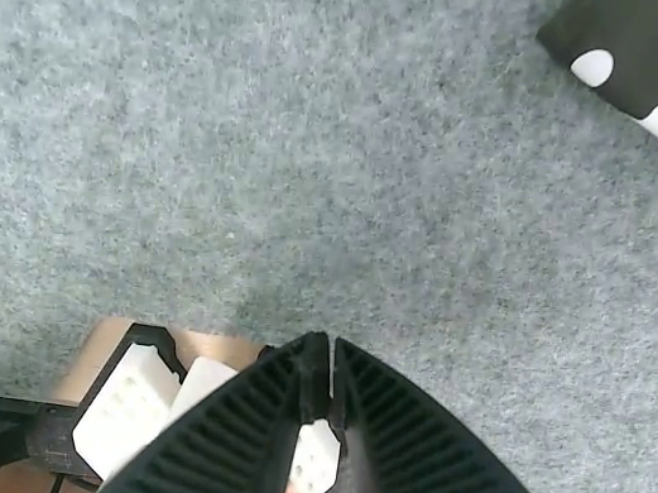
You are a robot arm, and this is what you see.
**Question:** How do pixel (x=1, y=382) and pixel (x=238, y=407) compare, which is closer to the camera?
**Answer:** pixel (x=238, y=407)

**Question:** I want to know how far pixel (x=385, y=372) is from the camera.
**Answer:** approximately 0.117 meters

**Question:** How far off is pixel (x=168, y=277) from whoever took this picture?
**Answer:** approximately 0.217 meters

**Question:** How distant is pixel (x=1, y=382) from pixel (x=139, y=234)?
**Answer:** approximately 0.107 meters

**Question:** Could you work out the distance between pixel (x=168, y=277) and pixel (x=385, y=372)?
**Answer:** approximately 0.123 meters

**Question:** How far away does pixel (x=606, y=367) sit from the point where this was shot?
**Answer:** approximately 0.211 meters

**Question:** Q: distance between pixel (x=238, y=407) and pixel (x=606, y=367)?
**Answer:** approximately 0.162 meters

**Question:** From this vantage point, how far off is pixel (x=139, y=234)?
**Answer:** approximately 0.210 meters

